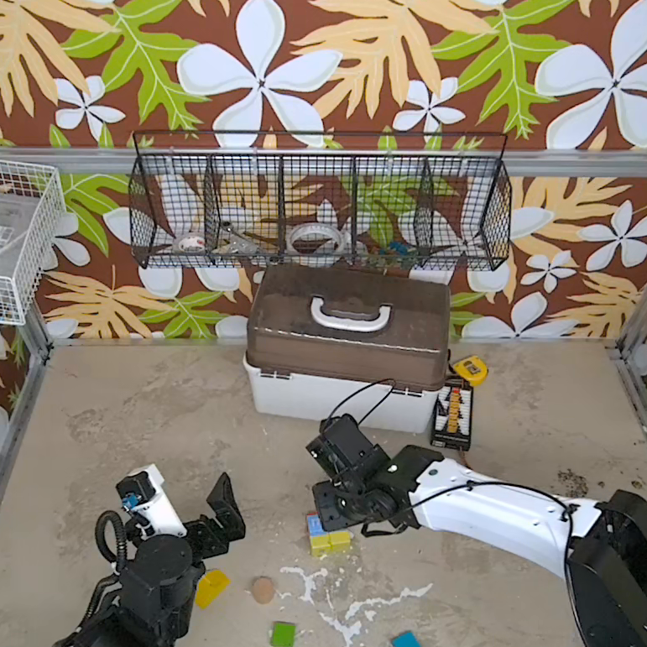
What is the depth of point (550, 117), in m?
0.912
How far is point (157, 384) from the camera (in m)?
1.165
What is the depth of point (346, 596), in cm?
90.8
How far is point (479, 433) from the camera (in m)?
1.095
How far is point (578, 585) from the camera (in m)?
0.491
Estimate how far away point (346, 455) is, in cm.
70.3
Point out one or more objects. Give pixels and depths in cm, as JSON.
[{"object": "teal cube block", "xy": [407, 645], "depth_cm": 85.9}, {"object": "green cube block", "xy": [283, 633], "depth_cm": 86.8}, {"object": "black battery holder", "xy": [453, 411], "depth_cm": 110.3}, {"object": "black wire basket", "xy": [284, 200], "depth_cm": 98.5}]
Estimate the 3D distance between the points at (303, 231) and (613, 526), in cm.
66.0
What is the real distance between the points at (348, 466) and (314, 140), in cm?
52.5
